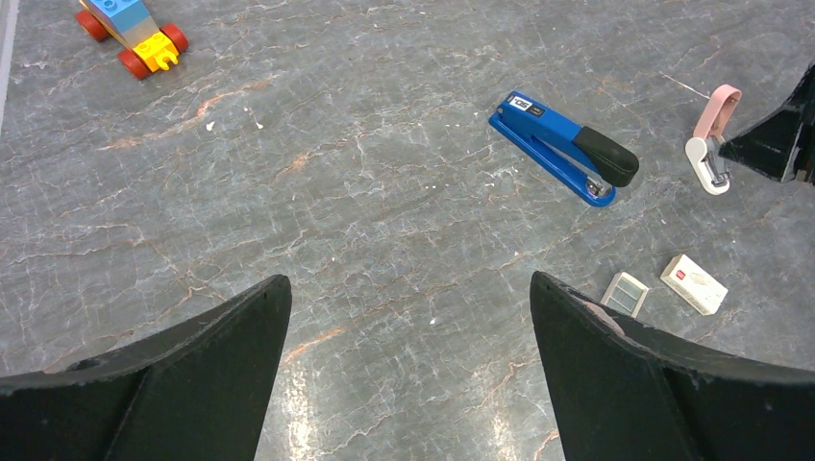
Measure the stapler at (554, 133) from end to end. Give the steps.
True size ≈ 14.0 cm
Endpoints: (508, 97), (621, 187)
Size in the image = √((621 − 508)² + (187 − 97)²) = 144 px
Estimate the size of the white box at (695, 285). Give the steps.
True size ≈ 6.0 cm
Endpoints: (669, 264), (719, 306)
Size in the image = √((719 − 669)² + (306 − 264)²) = 65 px
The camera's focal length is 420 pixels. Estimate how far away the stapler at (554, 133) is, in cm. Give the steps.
Depth = focal length × true size ÷ size in the image = 420 × 14.0 ÷ 144 = 40.8 cm
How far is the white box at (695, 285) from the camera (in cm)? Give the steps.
Depth = focal length × true size ÷ size in the image = 420 × 6.0 ÷ 65 = 38.8 cm
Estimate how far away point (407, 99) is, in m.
0.443
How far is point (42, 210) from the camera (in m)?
0.364
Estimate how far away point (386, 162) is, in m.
0.417
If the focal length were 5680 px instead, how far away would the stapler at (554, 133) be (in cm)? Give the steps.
Depth = focal length × true size ÷ size in the image = 5680 × 14.0 ÷ 144 = 552.2 cm
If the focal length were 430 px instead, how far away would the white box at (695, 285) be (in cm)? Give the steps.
Depth = focal length × true size ÷ size in the image = 430 × 6.0 ÷ 65 = 39.7 cm
